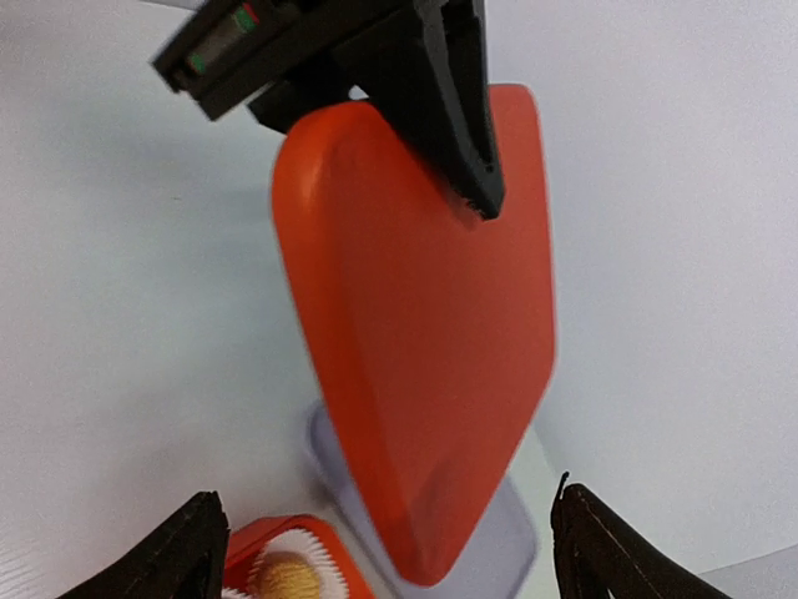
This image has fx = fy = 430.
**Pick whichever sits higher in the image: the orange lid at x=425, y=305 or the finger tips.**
the orange lid at x=425, y=305

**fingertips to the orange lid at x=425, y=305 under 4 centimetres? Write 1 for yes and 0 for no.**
0

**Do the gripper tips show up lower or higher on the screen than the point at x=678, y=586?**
higher

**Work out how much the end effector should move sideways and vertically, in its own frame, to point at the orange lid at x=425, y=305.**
right 1.1 centimetres, up 3.5 centimetres

